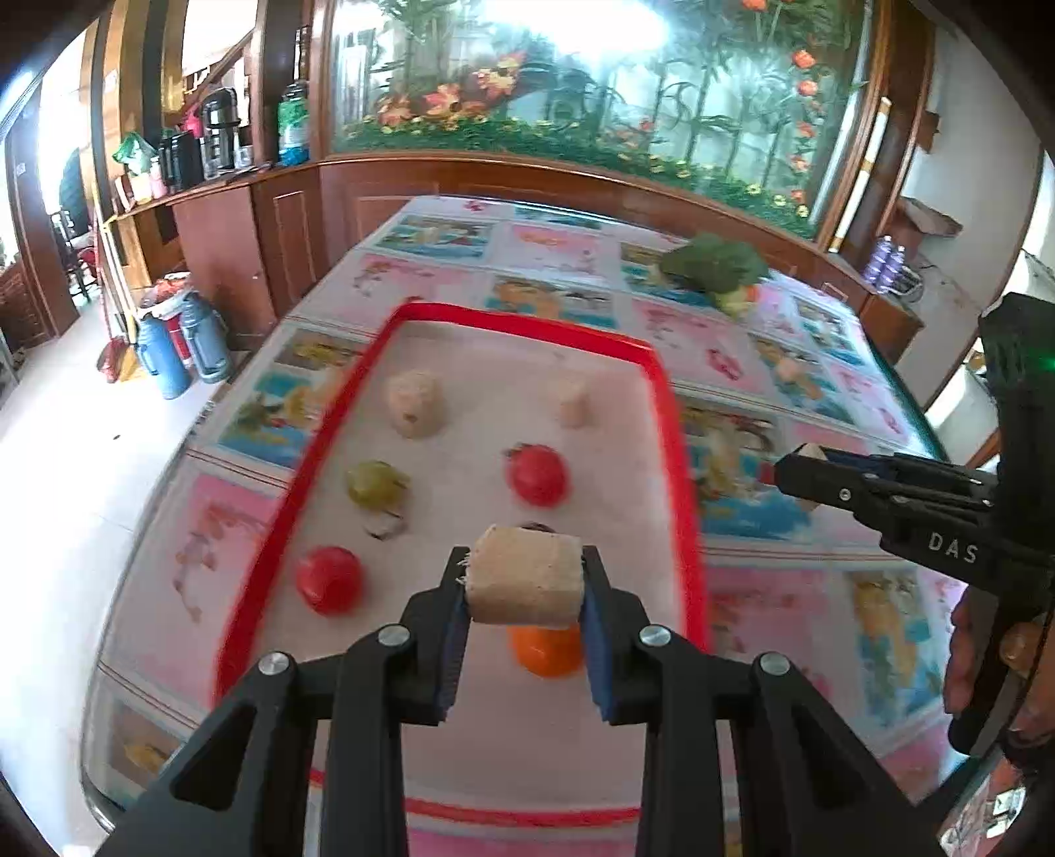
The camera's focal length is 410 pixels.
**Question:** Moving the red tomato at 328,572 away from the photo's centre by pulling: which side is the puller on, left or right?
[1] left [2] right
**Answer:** 1

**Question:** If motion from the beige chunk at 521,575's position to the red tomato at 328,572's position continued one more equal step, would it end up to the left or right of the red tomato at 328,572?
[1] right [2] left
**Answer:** 2

